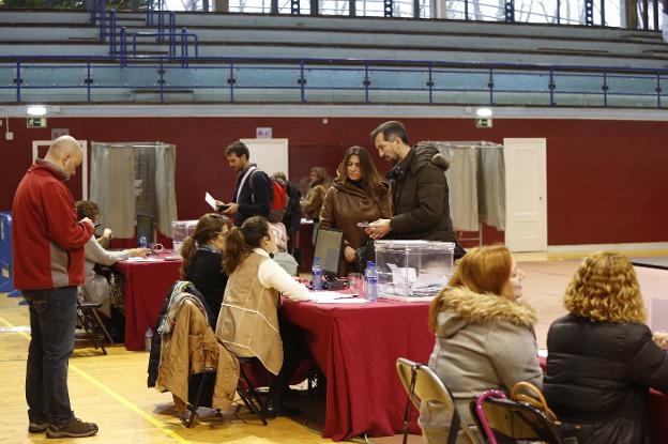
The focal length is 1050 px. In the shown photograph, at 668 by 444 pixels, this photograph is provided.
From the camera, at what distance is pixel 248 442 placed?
5.68 metres

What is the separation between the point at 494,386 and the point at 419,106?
12.6 metres

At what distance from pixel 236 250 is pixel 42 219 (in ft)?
3.63

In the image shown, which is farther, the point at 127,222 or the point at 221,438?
the point at 127,222

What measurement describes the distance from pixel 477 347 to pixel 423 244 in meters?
2.02

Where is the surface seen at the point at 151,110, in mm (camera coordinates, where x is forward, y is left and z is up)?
(14922, 2583, 1575)

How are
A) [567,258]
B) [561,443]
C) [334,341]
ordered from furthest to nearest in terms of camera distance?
[567,258]
[334,341]
[561,443]

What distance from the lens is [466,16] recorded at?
22.3m

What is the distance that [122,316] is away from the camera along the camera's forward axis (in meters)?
9.34

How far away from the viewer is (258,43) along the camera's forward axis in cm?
1780

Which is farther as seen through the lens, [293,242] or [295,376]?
[293,242]

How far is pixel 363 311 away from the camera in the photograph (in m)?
5.59

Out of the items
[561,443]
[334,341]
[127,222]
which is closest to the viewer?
[561,443]

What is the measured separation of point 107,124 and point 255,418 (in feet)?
30.5

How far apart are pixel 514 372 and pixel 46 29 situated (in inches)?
609

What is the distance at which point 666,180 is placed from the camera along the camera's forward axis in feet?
60.4

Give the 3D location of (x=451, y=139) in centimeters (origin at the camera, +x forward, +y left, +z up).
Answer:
(1644, -183, 128)

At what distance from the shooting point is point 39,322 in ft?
18.6

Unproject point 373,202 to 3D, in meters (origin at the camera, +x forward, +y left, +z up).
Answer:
(6.72, -0.25, 0.12)

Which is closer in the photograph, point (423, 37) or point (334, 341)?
point (334, 341)

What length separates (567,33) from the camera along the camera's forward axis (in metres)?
21.0

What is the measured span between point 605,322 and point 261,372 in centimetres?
344

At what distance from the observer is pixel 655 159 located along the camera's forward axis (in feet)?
59.9
